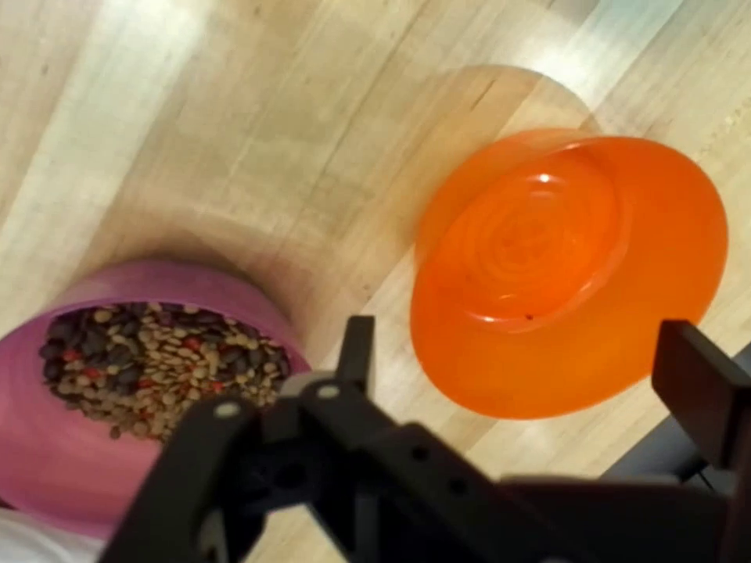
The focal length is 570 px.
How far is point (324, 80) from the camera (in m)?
0.197
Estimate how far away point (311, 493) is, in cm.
11.6
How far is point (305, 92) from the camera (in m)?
0.198
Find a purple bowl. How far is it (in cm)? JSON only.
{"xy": [37, 439], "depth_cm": 21.8}
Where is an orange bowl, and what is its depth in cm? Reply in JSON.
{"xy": [577, 352], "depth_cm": 26.2}
